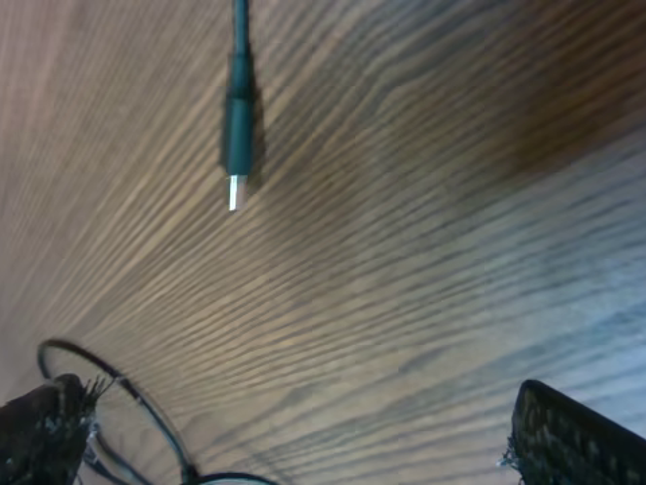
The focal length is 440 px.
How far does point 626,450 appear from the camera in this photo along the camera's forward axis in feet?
0.214

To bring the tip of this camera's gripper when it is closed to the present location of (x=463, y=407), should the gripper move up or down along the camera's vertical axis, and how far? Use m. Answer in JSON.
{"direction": "down", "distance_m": 0.029}

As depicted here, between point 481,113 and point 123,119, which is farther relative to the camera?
point 123,119

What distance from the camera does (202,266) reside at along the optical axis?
198mm

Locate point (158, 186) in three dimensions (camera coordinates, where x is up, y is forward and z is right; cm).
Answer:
(2.4, 18.7, -7.2)

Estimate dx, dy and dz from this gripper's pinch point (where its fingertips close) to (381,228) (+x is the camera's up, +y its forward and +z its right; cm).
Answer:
(3.9, 5.2, 2.3)

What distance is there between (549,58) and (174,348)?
0.727 feet

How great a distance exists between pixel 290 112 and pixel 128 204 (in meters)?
0.103

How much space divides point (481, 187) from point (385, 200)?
0.029 metres

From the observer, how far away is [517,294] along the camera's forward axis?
137mm

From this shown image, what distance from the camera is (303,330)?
189 mm

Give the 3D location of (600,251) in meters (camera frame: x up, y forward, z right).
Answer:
(-0.002, 0.120, 0.075)

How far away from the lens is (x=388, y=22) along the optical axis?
0.381ft

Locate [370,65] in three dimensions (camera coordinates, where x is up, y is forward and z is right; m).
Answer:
(0.050, 0.123, 0.013)

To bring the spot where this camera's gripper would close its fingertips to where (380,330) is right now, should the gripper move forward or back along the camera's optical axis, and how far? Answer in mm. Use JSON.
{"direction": "forward", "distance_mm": 74}

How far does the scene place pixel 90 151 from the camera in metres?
0.196

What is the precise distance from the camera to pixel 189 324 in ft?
0.740

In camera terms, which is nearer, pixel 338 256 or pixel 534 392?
pixel 534 392

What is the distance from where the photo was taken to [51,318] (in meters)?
0.301

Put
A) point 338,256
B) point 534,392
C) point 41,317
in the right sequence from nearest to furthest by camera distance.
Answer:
point 534,392 → point 338,256 → point 41,317

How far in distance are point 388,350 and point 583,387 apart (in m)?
0.065

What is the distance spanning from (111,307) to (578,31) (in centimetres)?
25.6

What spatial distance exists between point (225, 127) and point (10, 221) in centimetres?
19.6

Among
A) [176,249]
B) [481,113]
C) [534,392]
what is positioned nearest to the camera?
[534,392]

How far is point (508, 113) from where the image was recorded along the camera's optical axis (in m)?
0.114

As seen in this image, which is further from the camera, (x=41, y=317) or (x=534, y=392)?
(x=41, y=317)

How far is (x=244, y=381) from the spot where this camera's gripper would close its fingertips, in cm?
14.4
